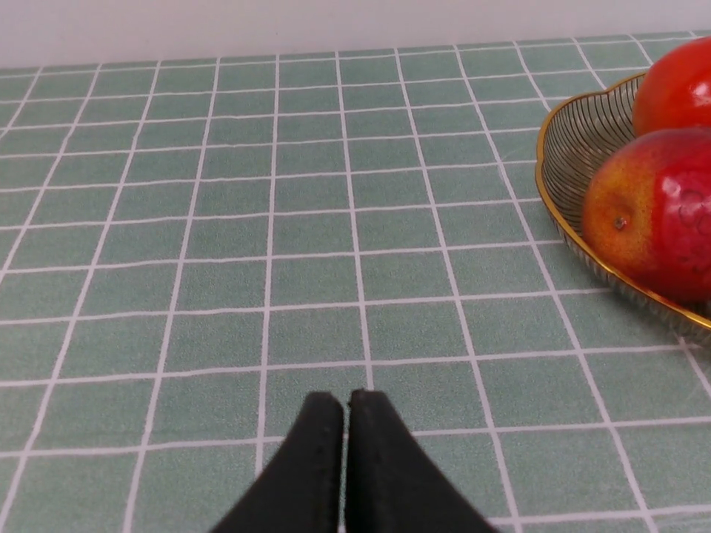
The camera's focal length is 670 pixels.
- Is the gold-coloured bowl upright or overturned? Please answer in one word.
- Upright
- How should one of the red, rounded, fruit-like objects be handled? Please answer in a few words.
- Grip gently to avoid bruising.
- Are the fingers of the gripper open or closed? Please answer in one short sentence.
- The gripper is closed or very nearly closed, with its two fingers close together.
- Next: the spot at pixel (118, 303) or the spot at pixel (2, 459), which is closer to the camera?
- the spot at pixel (2, 459)
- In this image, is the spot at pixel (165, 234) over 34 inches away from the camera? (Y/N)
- N
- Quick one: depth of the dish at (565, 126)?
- 15.7 inches
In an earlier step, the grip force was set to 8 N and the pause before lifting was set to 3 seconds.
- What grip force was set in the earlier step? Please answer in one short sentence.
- The grip force was set to 8 N.
